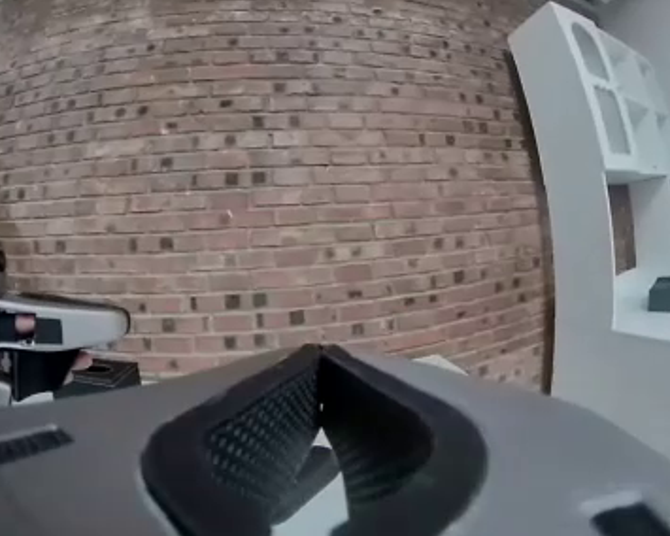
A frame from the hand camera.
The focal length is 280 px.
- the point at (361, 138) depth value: 816 mm.
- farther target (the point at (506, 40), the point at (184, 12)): The point at (506, 40).
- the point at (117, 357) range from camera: 724 mm.
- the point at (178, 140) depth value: 708 mm.
